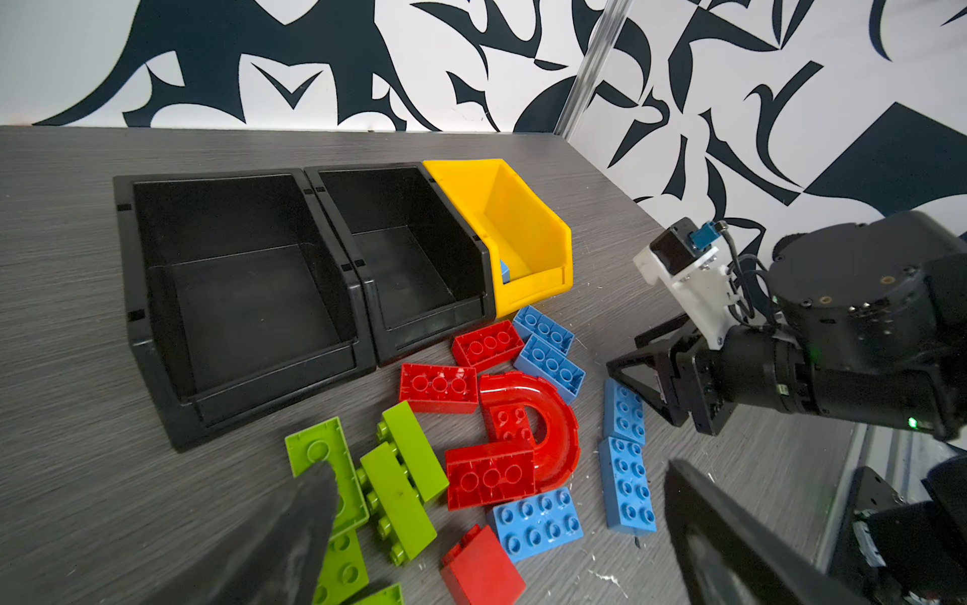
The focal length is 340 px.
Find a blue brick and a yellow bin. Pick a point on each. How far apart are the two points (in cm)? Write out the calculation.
Blue brick: pixel (535, 524), depth ~ 24.3 cm
Yellow bin: pixel (525, 236), depth ~ 43.1 cm
Gap across the image ~ 22.1 cm
Depth gap = 43.1 - 24.3 = 18.8 cm
Total distance = sqrt(gap across the image**2 + depth gap**2) = sqrt(22.1**2 + 18.8**2) = 29.0 cm
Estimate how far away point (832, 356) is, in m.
0.187
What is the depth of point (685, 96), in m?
0.649
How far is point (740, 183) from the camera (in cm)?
61.3
